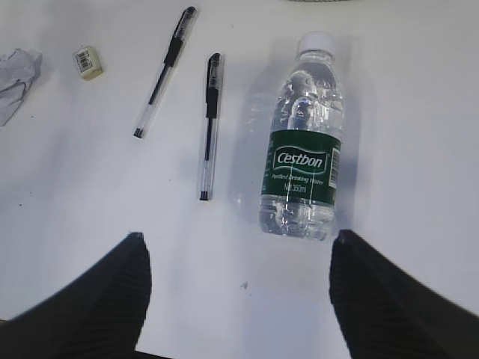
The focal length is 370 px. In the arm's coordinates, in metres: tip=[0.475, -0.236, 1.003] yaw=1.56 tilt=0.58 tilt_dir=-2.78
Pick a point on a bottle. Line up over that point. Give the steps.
Bottle: pixel (298, 190)
Spot straight below the gripper: (283, 222)
Offset right in the picture ≈ 0.012 m
Offset up in the picture ≈ 0.024 m
Picture right, in the arm's axes = (cos(yaw), sin(yaw)) = (cos(1.56), sin(1.56)) = (0.011, 1.000)
Picture up, in the arm's axes = (-sin(yaw), cos(yaw)) = (-1.000, 0.011)
Move = offset right * picture right + offset up * picture up = 0.012 * (0.011, 1.000) + 0.024 * (-1.000, 0.011) = (-0.024, 0.012) m
New position = tip + move = (0.475, -0.236) + (-0.024, 0.012) = (0.451, -0.224) m
Length of the move = sqrt((-0.024)^2 + 0.012^2) = 0.027 m
Lined up already (within 0.02 m)? 0.027 >= 0.02, so no
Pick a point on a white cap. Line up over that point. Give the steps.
White cap: pixel (316, 40)
Spot straight below the gripper: (283, 222)
Offset right in the picture ≈ 0.029 m
Offset up in the picture ≈ 0.152 m
Picture right, in the arm's axes = (cos(yaw), sin(yaw)) = (cos(1.56), sin(1.56)) = (0.011, 1.000)
Picture up, in the arm's axes = (-sin(yaw), cos(yaw)) = (-1.000, 0.011)
Move = offset right * picture right + offset up * picture up = 0.029 * (0.011, 1.000) + 0.152 * (-1.000, 0.011) = (-0.152, 0.031) m
New position = tip + move = (0.475, -0.236) + (-0.152, 0.031) = (0.323, -0.205) m
Length of the move = sqrt((-0.152)^2 + 0.031^2) = 0.155 m
Lined up already (within 0.02 m)? 0.155 >= 0.02, so no
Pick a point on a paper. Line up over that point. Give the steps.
Paper: pixel (19, 65)
Spot straight below the gripper: (283, 222)
Offset right in the picture ≈ -0.315 m
Offset up in the picture ≈ 0.180 m
Picture right, in the arm's axes = (cos(yaw), sin(yaw)) = (cos(1.56), sin(1.56)) = (0.011, 1.000)
Picture up, in the arm's axes = (-sin(yaw), cos(yaw)) = (-1.000, 0.011)
Move = offset right * picture right + offset up * picture up = -0.315 * (0.011, 1.000) + 0.180 * (-1.000, 0.011) = (-0.183, -0.313) m
New position = tip + move = (0.475, -0.236) + (-0.183, -0.313) = (0.292, -0.549) m
Length of the move = sqrt((-0.183)^2 + (-0.313)^2) = 0.363 m
Lined up already (within 0.02 m)? 0.363 >= 0.02, so no
